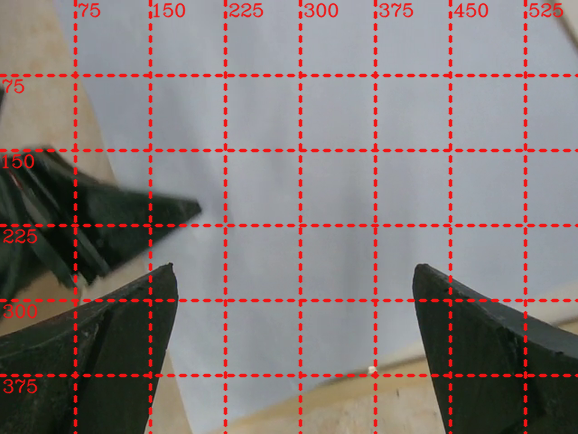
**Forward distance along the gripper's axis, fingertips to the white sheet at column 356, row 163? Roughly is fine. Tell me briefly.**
About 17 centimeters, forward only.

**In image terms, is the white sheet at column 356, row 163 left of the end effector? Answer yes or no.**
No

